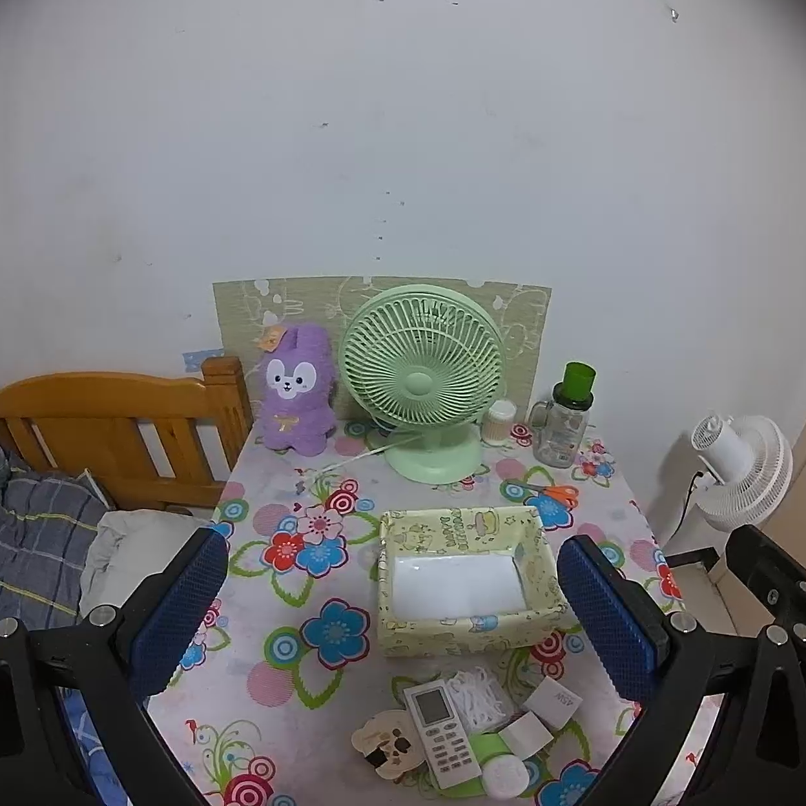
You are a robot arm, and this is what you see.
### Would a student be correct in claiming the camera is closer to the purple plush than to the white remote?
no

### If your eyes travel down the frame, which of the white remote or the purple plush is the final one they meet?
the white remote

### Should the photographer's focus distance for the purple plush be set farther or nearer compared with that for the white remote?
farther

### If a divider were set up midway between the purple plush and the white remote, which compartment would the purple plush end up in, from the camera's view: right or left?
left

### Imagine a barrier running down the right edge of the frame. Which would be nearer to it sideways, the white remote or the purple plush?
the white remote

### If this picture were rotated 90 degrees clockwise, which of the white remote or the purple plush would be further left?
the white remote

